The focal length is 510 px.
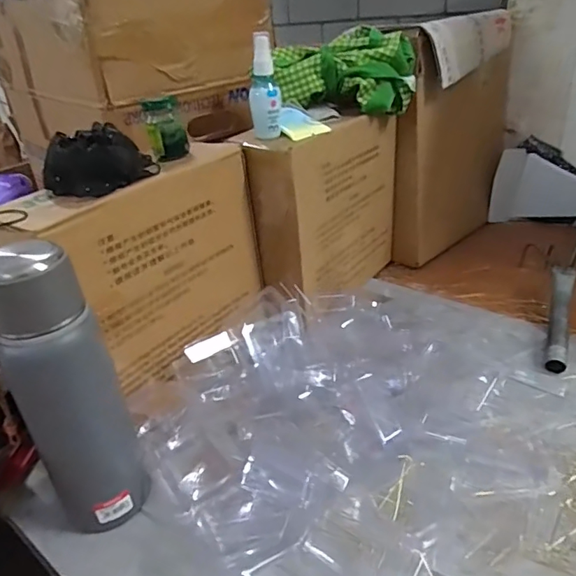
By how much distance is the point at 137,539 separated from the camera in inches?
18.69

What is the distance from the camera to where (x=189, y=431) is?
1.784ft

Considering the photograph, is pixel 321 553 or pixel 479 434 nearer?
pixel 321 553

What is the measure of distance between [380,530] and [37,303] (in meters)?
0.347

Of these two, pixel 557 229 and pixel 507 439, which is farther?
pixel 557 229

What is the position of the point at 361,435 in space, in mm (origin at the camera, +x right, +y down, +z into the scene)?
(76, 153, 523)

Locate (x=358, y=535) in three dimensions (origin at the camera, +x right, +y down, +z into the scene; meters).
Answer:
(0.063, 0.220, 0.449)

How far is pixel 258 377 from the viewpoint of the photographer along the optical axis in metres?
0.602

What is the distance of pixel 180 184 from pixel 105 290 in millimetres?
141

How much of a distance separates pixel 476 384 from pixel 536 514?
0.163m

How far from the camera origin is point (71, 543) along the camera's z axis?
48.1 cm

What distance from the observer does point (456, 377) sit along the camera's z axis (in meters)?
0.603

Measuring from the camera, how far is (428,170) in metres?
0.848

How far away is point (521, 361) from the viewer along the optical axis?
0.644 meters

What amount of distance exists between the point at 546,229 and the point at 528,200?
0.070m

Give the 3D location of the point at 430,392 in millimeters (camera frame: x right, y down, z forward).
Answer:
(163, 119, 576)

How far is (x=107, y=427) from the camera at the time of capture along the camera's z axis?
1.521ft

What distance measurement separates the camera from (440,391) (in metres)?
0.579

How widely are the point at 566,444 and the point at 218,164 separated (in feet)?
1.603

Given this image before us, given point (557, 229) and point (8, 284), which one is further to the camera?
point (557, 229)

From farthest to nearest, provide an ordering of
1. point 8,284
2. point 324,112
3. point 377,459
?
point 324,112 > point 377,459 > point 8,284

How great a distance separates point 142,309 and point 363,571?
33.6 centimetres

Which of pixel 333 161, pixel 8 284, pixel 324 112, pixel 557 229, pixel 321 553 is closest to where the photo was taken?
pixel 8 284
